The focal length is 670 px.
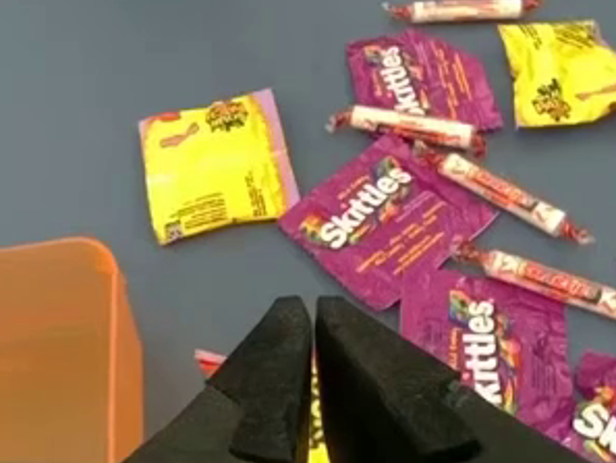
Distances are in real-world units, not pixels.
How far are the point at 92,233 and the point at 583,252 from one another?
24.1 cm

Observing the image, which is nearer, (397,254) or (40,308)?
(40,308)

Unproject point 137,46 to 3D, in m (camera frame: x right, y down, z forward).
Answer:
(-0.108, -0.117, 0.416)

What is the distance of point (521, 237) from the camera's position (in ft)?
1.082

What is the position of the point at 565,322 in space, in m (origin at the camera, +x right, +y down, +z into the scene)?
(0.112, 0.040, 0.307)

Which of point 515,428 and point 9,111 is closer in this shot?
point 515,428

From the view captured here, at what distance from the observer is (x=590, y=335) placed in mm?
303

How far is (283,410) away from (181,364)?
245mm

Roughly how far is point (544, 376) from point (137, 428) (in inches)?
6.72

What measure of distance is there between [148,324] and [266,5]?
22.7cm

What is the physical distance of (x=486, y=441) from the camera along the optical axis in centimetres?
6.4

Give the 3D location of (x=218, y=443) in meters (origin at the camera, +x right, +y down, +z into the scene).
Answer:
(-0.008, 0.019, 0.062)

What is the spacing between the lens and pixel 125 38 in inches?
16.57

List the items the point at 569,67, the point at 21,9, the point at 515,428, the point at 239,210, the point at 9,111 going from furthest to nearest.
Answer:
1. the point at 21,9
2. the point at 9,111
3. the point at 569,67
4. the point at 239,210
5. the point at 515,428

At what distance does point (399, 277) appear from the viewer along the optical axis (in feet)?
1.046

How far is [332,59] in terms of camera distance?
40.0 cm

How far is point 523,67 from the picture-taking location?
0.368 meters

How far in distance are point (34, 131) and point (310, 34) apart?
176mm

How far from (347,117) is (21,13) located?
0.799 feet

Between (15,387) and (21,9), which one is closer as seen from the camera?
(15,387)

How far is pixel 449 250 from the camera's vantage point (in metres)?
0.325

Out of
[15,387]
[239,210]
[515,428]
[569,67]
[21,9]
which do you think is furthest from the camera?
[21,9]

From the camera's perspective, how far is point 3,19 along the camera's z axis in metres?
0.439
